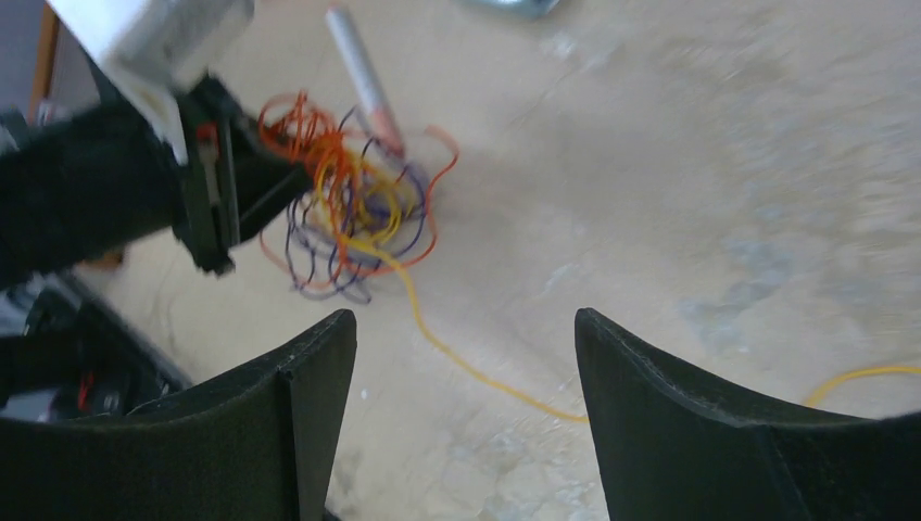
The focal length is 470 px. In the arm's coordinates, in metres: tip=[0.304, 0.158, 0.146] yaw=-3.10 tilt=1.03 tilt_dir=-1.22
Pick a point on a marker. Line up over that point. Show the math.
Marker: pixel (340, 22)
Spot straight below the gripper: (572, 306)
Error right in the image ≈ -0.164 m
Error up in the image ≈ 0.205 m
Image right, in the arm's axes = (cos(yaw), sin(yaw)) = (cos(-3.10), sin(-3.10)) = (-0.999, -0.042)
Image up, in the arm's axes = (-sin(yaw), cos(yaw)) = (0.042, -0.999)
Move = error right × image right + error up × image up = -0.164 × (-0.999, -0.042) + 0.205 × (0.042, -0.999) = (0.172, -0.198) m
Goal = tip + move = (0.304, 0.158) + (0.172, -0.198) = (0.476, -0.040) m
Length of the move = √(0.172² + (-0.198)²) = 0.262 m
Lined up before moving (within 0.02 m)? 0.262 ≥ 0.02, so no
